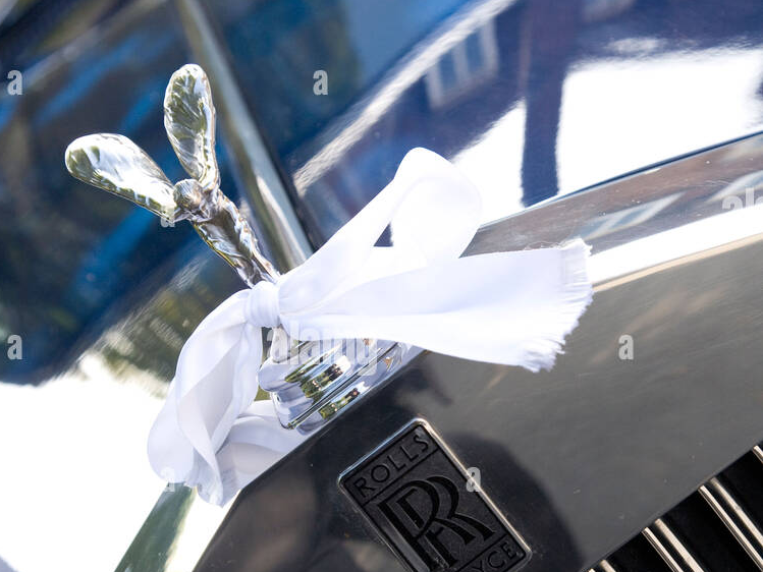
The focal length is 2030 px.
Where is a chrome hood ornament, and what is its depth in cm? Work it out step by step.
Location: (237, 244)
Edges: (113, 134), (348, 403)
Apparent span = √((348 − 113)² + (403 − 134)²) = 357 px
Actual span ≈ 12.1 cm
Distance from the camera = focal length × actual span ÷ apparent span = 2030 × 12.1 ÷ 357 = 68.8 cm
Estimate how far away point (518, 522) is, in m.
0.680
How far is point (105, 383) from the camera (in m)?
0.837
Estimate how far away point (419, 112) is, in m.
0.841
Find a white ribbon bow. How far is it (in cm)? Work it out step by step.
Location: (364, 307)
Edges: (152, 431), (581, 239)
Apparent span = √((581 − 152)² + (431 − 239)²) = 470 px
Actual span ≈ 15.9 cm
Distance from the camera = focal length × actual span ÷ apparent span = 2030 × 15.9 ÷ 470 = 68.7 cm
